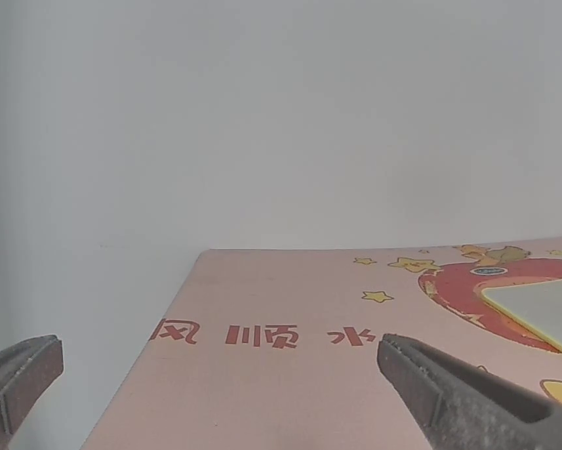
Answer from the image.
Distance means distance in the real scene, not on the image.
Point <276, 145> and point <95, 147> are 30.9 centimetres apart.
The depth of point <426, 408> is 8.7 centimetres.
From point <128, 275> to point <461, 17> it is 77.7 centimetres.
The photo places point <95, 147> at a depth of 51.8 centimetres.
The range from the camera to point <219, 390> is 23.0 centimetres.
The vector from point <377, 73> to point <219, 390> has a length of 54.3 centimetres.
